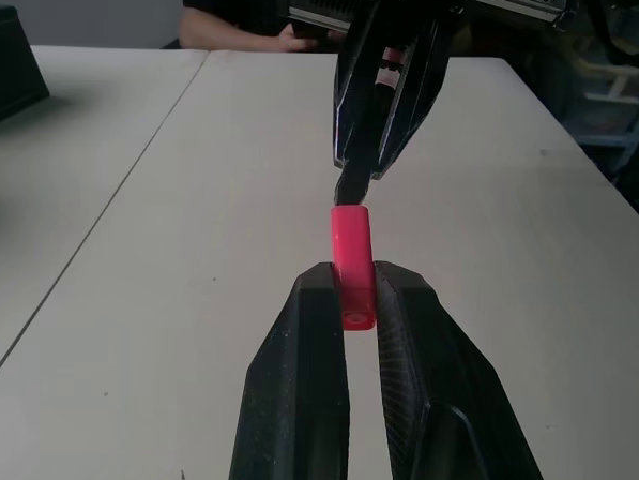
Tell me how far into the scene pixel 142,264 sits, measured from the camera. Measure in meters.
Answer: Estimated at 0.255 m.
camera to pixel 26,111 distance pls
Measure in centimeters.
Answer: I'd say 41.0 cm.
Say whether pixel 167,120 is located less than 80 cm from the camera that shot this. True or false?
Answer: True.
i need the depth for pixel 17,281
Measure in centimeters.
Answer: It's roughly 24.3 cm from the lens.
